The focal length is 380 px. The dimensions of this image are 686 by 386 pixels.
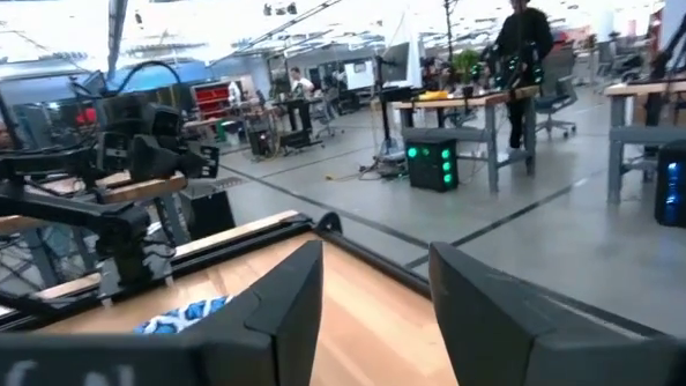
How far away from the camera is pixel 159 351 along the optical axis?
1.36 inches

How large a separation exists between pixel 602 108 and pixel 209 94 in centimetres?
577.6

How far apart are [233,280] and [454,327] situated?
633 mm

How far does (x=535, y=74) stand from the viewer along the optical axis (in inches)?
142.54

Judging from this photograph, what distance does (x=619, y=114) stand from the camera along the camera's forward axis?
2694 millimetres

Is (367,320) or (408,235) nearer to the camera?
(367,320)

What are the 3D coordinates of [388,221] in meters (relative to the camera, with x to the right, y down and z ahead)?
(0.381, 0.237, 3.115)

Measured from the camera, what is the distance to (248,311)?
0.065m

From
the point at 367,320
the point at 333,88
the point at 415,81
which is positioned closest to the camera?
the point at 367,320

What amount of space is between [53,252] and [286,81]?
4254mm

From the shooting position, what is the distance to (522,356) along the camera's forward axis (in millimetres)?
64

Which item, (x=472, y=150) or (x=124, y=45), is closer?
(x=472, y=150)

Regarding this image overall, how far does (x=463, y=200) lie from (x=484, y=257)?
3.462 feet

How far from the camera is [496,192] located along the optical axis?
3.374 metres

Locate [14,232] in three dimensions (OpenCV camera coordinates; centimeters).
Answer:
(-142.5, 17.4, 160.7)

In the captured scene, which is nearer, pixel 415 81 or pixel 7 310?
pixel 7 310

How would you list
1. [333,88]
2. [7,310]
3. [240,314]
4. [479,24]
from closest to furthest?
[240,314]
[7,310]
[479,24]
[333,88]

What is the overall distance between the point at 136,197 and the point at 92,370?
1.830m

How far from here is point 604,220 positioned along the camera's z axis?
254.7cm

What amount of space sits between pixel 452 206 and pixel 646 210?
4.402 feet

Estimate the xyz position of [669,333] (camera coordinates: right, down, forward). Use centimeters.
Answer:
(133.4, 57.4, 149.7)

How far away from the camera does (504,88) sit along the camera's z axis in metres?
3.480

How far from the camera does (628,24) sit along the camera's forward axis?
4.861 metres
